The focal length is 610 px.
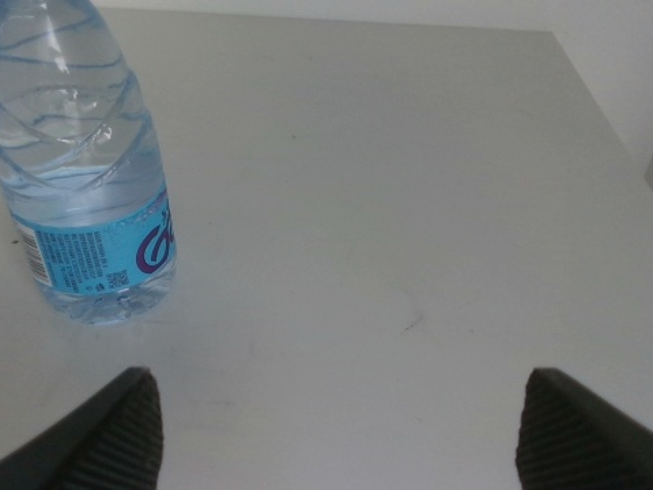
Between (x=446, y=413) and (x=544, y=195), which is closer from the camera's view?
(x=446, y=413)

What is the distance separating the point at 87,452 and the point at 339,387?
19.2 centimetres

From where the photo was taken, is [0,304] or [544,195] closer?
[0,304]

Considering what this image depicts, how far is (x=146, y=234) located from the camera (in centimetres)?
26.2

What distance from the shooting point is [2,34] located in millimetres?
215

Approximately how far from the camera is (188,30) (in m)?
0.55

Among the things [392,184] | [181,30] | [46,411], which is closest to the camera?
[46,411]

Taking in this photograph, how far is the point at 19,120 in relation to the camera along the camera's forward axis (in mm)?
216

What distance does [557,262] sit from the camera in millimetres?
343

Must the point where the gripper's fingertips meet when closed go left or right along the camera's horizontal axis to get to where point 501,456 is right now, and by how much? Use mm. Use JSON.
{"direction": "right", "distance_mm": 66}

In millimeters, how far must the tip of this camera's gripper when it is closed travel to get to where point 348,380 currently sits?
157

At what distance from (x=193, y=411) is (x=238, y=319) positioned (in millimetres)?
54

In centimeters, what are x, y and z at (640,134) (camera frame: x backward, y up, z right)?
(-68.0, 12.0, 34.0)

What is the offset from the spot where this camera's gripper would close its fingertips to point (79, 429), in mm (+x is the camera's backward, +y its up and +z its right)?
(29, 5, -40)

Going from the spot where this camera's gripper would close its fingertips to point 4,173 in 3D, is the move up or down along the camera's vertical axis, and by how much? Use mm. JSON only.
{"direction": "up", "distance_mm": 58}

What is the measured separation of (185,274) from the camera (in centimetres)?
31.6

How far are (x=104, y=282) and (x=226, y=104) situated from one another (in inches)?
8.93

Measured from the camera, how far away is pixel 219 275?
0.32 m

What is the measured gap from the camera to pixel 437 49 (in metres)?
0.55

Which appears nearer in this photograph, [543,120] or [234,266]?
[234,266]

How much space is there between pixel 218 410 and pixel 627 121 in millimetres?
588

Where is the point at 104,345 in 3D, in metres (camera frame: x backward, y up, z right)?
(-0.278, -0.045, -0.101)

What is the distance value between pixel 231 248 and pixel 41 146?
0.13m

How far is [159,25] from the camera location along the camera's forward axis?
553 millimetres

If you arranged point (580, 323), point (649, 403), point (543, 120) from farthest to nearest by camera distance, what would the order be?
point (543, 120)
point (580, 323)
point (649, 403)

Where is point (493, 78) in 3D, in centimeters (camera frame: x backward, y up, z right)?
(-51.4, 13.8, 13.8)

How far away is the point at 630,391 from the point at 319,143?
24.0cm
